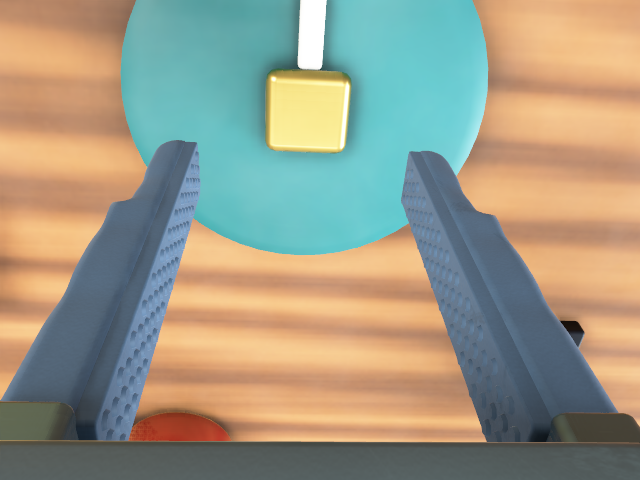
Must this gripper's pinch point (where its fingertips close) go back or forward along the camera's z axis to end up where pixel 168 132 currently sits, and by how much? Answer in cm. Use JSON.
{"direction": "forward", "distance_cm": 8.0}

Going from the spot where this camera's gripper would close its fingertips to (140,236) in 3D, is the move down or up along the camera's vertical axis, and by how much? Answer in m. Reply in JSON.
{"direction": "down", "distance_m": 0.020}

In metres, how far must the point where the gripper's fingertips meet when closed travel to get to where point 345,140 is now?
0.082

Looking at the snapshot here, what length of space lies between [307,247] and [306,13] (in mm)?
113

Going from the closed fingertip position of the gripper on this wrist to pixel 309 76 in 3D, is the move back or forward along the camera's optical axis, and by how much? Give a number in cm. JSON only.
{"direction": "forward", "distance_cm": 6.0}

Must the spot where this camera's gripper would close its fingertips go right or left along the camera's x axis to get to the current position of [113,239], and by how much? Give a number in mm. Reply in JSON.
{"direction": "left", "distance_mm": 37}

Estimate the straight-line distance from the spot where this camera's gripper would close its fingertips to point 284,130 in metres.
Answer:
0.076

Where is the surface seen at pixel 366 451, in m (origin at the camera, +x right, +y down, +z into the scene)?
(0.005, 0.024, 0.062)

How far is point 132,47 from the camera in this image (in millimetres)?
228

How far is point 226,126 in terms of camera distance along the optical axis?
246mm

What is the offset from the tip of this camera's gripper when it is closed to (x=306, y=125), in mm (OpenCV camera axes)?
(-1, -28, 70)

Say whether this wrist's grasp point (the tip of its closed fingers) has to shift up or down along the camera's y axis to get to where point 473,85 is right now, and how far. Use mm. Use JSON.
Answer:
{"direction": "up", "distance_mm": 46}

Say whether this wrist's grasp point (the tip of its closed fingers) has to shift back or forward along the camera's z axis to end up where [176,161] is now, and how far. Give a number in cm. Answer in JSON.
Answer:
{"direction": "back", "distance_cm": 2.0}

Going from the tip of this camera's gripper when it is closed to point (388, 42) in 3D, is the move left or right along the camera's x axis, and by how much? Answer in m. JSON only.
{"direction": "right", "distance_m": 0.033}

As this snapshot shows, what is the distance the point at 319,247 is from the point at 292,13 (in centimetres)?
11.3

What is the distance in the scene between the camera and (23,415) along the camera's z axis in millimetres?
72

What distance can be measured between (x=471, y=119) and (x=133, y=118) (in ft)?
0.491

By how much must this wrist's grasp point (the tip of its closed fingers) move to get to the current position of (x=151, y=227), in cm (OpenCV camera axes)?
(-3.1, 1.8, -4.8)

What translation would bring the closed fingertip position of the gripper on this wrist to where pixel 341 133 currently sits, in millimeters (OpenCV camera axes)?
(14, -25, 73)

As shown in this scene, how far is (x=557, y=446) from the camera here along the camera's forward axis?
6.5 centimetres
